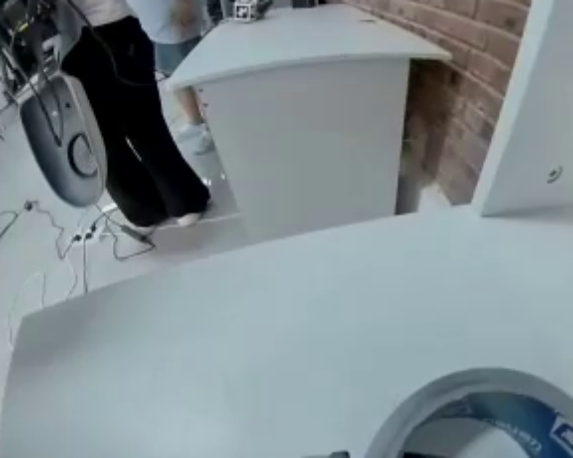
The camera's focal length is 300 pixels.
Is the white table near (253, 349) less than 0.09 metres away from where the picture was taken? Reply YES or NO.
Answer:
NO.
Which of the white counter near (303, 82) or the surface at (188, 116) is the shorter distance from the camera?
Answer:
The white counter near (303, 82).
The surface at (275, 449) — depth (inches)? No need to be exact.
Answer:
Around 5 inches.
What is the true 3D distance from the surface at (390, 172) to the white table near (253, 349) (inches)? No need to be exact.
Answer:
Around 31 inches.
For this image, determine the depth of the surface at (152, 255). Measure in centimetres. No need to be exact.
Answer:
Around 135 centimetres.
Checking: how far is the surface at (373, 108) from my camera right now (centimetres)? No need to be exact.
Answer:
Around 72 centimetres.
